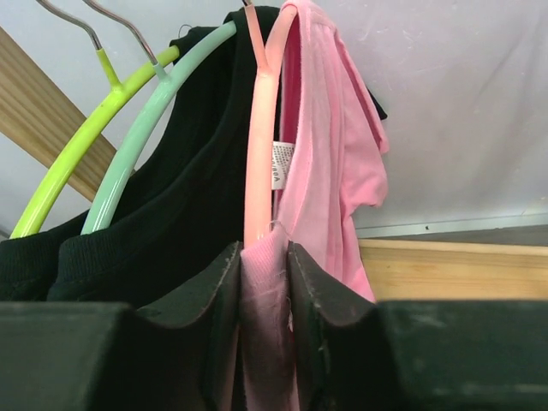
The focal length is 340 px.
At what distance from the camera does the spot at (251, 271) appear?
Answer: Roughly 5.0 inches.
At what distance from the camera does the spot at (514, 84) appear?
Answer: Roughly 15.6 inches.
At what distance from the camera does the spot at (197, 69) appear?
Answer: Roughly 8.0 inches.
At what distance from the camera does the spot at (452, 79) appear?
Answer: Roughly 15.5 inches.
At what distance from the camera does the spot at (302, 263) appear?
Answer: Roughly 4.5 inches.
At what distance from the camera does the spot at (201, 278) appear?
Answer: Roughly 4.0 inches.
